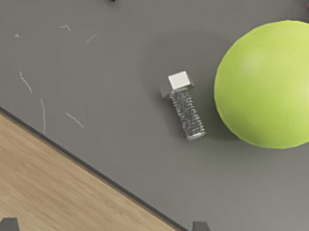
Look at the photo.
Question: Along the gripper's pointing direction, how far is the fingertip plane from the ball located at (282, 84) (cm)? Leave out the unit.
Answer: 3.6

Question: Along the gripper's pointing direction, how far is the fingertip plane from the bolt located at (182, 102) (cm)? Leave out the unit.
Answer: 7.1

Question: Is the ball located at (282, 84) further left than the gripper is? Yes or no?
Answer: no

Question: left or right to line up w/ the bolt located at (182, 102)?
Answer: right

